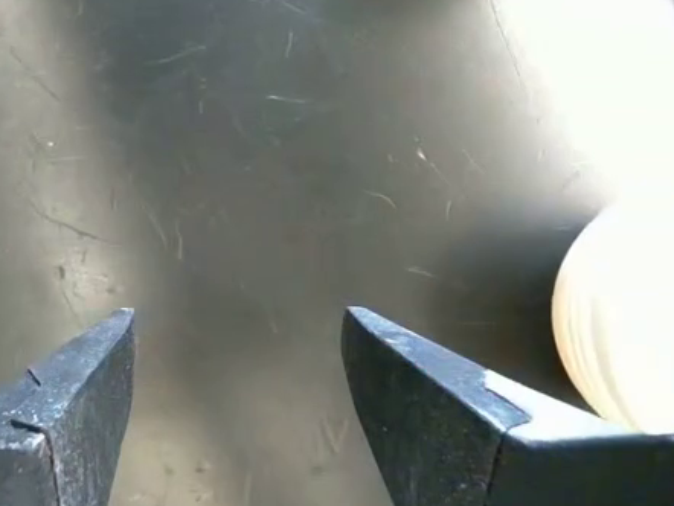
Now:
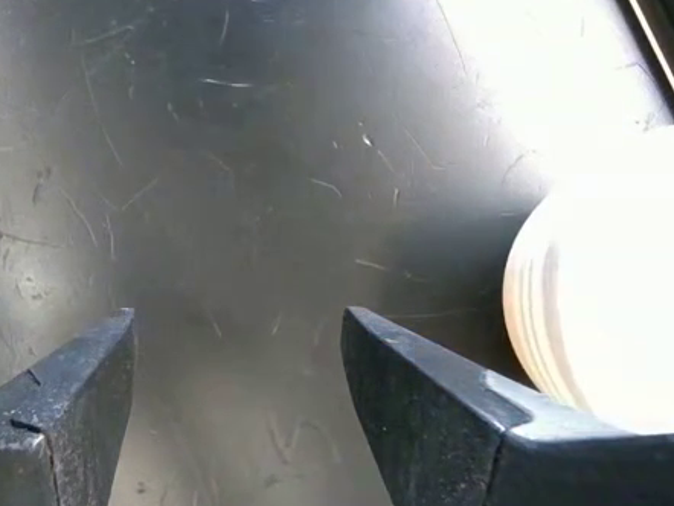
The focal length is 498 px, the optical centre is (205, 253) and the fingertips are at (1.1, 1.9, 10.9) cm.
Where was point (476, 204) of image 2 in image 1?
[530, 218]
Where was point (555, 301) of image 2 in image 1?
[603, 313]
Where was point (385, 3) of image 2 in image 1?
[445, 22]
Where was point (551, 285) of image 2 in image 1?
[599, 298]
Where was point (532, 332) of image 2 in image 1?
[579, 343]
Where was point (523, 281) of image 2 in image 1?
[573, 292]
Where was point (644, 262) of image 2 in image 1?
out of view
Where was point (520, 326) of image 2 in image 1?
[568, 337]
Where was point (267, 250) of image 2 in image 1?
[321, 256]
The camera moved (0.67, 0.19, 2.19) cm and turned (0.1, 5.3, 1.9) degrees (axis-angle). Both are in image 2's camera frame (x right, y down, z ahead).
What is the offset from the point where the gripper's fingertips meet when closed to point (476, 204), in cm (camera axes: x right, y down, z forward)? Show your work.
In image 1: (530, 218)
Lens distortion: small, but the point shifts too little to triangulate reliably
Depth: about 26.3 cm
Right of the camera: about 14.5 cm
Down from the camera: about -2.6 cm
Offset = (right, down, depth) - fingertips = (14.5, -2.6, 26.3) - (1.1, 1.9, 10.9) = (13.4, -4.5, 15.4) cm
Would the fingertips close on that exact spot? no
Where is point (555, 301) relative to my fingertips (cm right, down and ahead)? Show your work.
In image 1: (603, 313)
Lens distortion: small
With the camera's turn undone = (603, 313) rotated by (-0.1, -5.3, -1.9) degrees = (534, 298)
Parallax in x = 534 - 555 = -21 px
Pixels from centre = 534 - 205 = 329 px
Depth = (focal length * move right - pixels from centre * move ahead) / parallax = (498 * 0.67 - 329 * 2.19) / (-21) = (333.66 - 720.51) / (-21) = -386.85 / (-21) = 18.4 cm
Right of the camera: about 13.1 cm
Down from the camera: about 1.8 cm
Offset = (right, down, depth) - fingertips = (13.1, 1.8, 18.4) - (1.1, 1.9, 10.9) = (12.0, -0.1, 7.5) cm
Would the fingertips close on that exact spot? no
